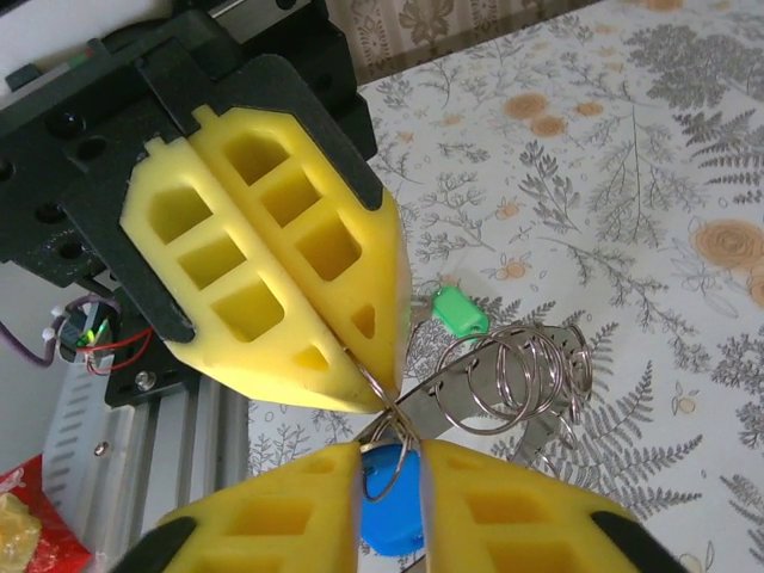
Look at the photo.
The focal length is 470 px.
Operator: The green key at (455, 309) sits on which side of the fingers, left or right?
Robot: Should be right.
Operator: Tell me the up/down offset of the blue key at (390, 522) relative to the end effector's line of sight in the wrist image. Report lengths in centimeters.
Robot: Target offset 2.5 cm down.
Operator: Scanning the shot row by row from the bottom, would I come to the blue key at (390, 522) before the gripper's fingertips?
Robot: Yes.
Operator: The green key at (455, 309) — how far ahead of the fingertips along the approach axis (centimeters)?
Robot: 19.7 cm from the fingertips.
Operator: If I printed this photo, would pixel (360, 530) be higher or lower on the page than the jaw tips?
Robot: In the photo, pixel (360, 530) appears lower than the jaw tips.
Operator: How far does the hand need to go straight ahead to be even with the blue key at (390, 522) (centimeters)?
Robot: The blue key at (390, 522) is 0.6 cm ahead.
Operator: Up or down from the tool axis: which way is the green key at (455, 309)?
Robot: Move down.
